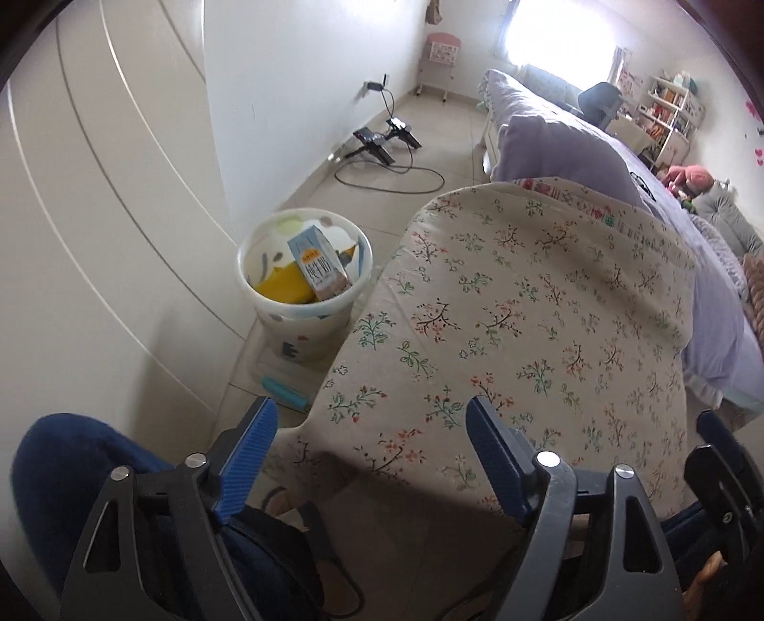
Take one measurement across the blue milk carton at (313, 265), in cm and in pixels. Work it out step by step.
Physical size ≈ 5.6 cm
Edges: (302, 272), (335, 253)
Apparent size = √((335 - 302)² + (272 - 253)²) = 38 px
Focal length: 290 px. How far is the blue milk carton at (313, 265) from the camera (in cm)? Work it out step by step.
Depth = focal length · physical size / apparent size = 290 · 5.6 / 38 = 42.7 cm
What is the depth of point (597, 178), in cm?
32.5
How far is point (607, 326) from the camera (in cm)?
36.3
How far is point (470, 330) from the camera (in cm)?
32.7
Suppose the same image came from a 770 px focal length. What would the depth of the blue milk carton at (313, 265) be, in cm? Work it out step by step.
Depth = focal length · physical size / apparent size = 770 · 5.6 / 38 = 113.5 cm
